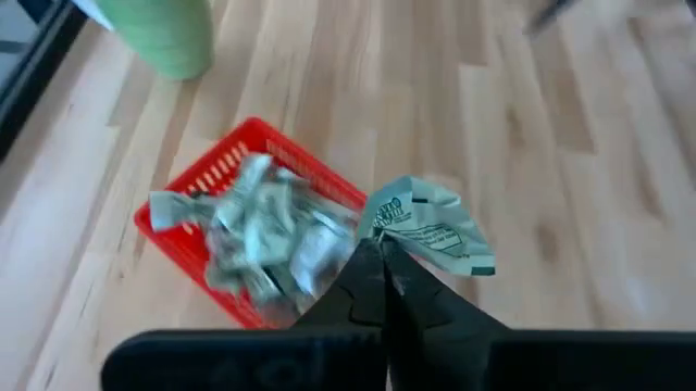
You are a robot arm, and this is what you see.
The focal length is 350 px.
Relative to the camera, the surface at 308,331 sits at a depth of 36mm.
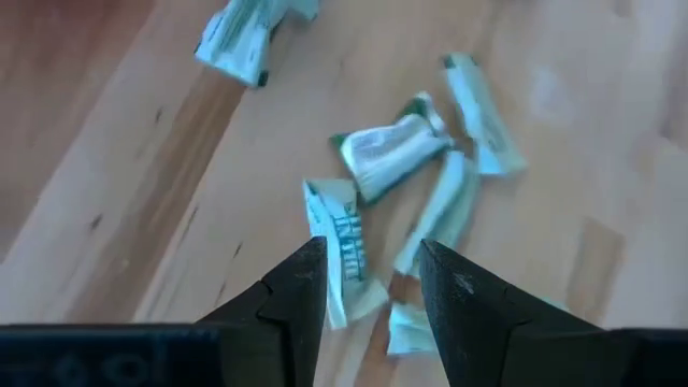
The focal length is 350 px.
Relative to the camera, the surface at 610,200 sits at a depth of 193mm.
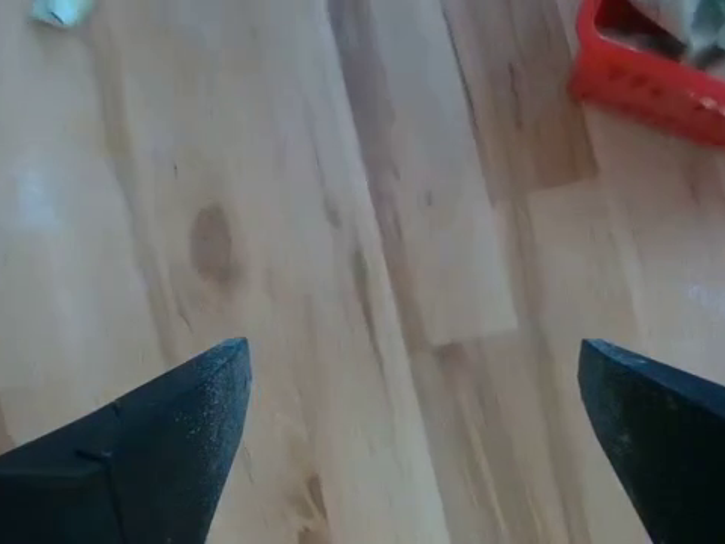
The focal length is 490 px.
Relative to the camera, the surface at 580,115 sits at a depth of 189mm.
